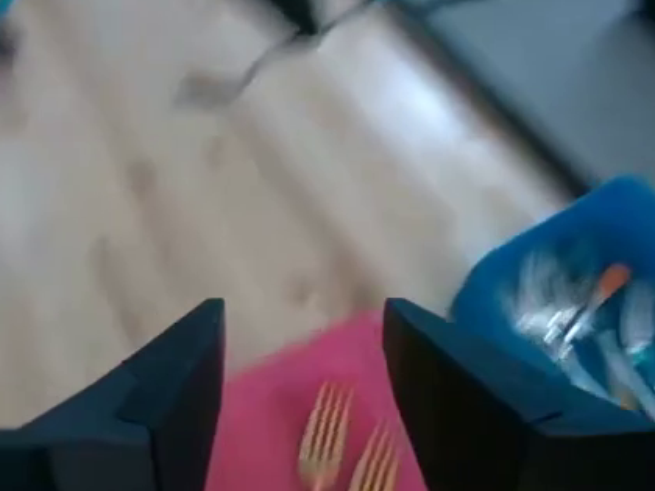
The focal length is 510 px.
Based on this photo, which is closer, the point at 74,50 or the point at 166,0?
the point at 74,50

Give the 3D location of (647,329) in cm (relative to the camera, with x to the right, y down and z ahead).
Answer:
(24.8, 6.6, 42.3)

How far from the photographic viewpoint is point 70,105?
16.74 inches

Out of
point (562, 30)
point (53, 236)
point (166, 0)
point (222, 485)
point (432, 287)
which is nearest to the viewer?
point (222, 485)

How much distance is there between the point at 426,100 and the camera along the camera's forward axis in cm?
52.2

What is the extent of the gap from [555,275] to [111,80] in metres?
0.42

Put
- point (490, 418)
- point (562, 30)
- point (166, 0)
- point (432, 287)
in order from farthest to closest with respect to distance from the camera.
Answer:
point (562, 30), point (166, 0), point (432, 287), point (490, 418)

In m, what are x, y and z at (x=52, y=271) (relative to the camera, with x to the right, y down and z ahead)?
(-0.199, 0.019, 0.347)

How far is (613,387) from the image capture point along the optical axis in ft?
1.29

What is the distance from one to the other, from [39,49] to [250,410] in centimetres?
38.9

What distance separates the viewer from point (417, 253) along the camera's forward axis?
16.74 inches

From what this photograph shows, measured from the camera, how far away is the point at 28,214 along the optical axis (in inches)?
14.35

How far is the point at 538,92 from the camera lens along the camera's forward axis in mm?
1977

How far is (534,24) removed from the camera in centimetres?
220.4

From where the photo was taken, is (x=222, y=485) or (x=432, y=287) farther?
(x=432, y=287)

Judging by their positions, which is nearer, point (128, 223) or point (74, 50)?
point (128, 223)

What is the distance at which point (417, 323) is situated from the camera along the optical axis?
94mm

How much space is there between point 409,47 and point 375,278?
0.956 ft

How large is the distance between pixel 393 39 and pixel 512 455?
557mm

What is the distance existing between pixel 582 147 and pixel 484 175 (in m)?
1.59

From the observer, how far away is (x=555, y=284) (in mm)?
430

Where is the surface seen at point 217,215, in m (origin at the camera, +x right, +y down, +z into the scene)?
(-0.089, -0.024, 0.401)

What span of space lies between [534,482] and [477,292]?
30.3 centimetres
